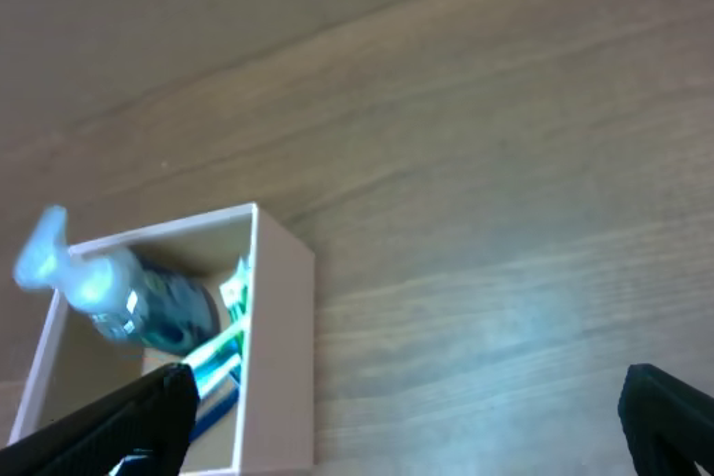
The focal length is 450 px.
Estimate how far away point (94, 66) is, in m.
0.581
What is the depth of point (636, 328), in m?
0.328
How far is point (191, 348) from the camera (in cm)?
39.6
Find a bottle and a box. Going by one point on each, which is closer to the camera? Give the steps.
Bottle: pixel (147, 306), depth ~ 34.5 cm
Box: pixel (260, 440), depth ~ 28.5 cm
Depths: 28.5 < 34.5
Closer: box
